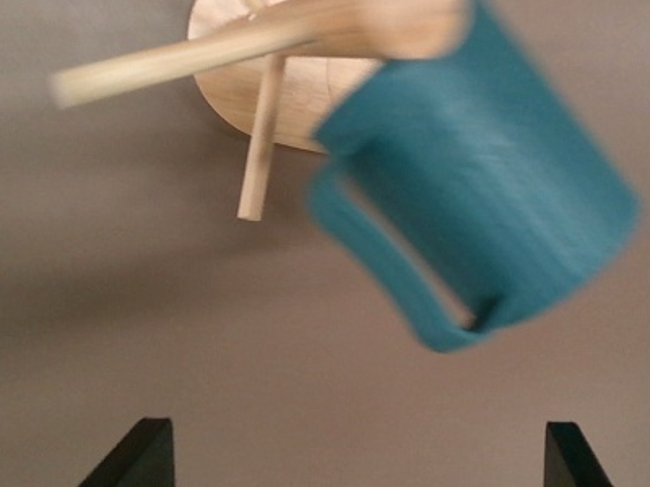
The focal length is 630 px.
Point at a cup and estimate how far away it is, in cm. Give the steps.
Pixel: (463, 184)
Opposite edges: (373, 75), (554, 303)
Size in the image = sqrt((554 - 373)**2 + (303 - 75)**2) = 291 px
True size ~ 9.1 cm
Distance from the camera = focal length * true size / size in the image = 630 * 9.1 / 291 = 19.7 cm
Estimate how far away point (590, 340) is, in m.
0.59
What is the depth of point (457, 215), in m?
0.20
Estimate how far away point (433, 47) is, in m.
0.16
